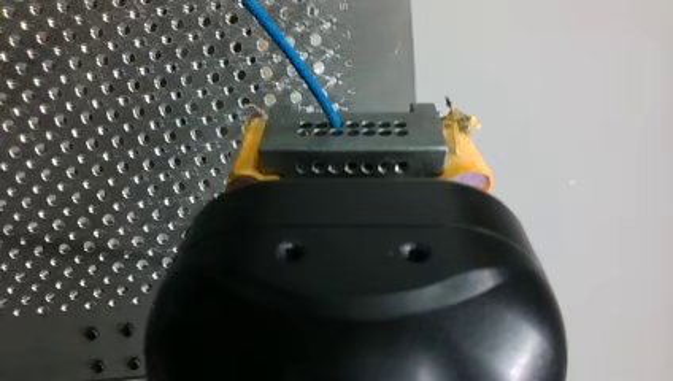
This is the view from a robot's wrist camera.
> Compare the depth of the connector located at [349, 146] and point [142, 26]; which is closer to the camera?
The connector located at [349, 146].
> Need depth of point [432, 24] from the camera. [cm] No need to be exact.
Approximately 36 centimeters.
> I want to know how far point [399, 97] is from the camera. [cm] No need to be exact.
Approximately 37 centimeters.
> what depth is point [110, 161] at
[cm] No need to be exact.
Approximately 37 centimeters.
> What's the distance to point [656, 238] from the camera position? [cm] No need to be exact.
Approximately 41 centimeters.
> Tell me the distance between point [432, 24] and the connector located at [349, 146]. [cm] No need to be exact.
Approximately 28 centimeters.
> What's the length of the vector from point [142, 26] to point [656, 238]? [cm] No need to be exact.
Approximately 45 centimeters.
